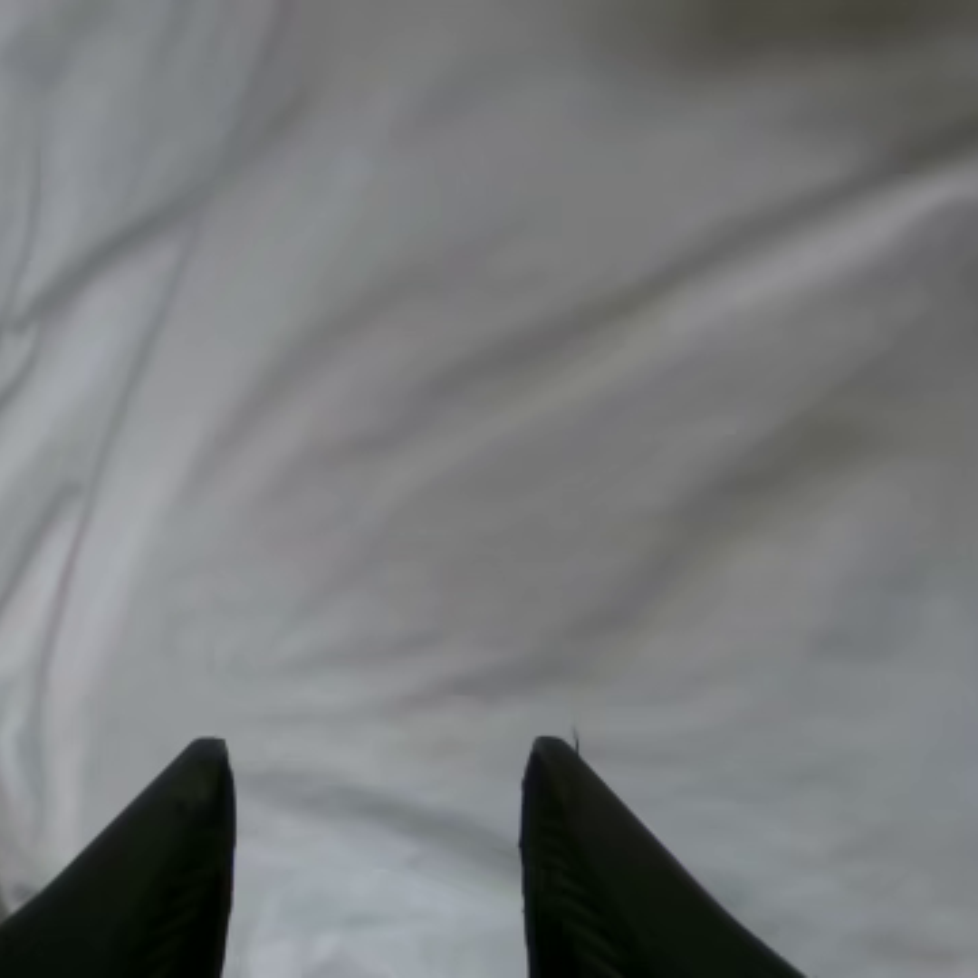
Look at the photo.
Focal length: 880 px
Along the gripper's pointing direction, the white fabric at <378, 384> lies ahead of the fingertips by 0.143 metres.
